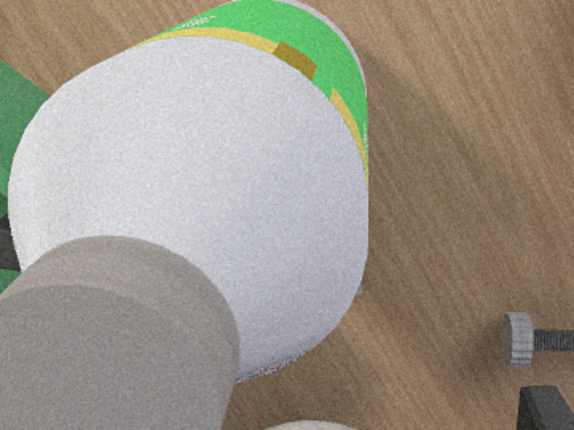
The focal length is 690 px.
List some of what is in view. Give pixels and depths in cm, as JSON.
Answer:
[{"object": "bottle", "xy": [203, 183], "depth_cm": 9.6}, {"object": "bolt", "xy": [544, 338], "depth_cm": 23.3}]

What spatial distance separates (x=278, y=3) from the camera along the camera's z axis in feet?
0.633

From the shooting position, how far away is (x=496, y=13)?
20.8 cm

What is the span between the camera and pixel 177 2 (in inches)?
8.55

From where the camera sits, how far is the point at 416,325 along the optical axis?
9.84 inches

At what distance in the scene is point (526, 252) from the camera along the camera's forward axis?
235mm

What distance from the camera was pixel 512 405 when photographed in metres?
0.259

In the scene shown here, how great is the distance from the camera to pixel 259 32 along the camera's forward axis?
141mm

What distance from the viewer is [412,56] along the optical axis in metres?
0.215
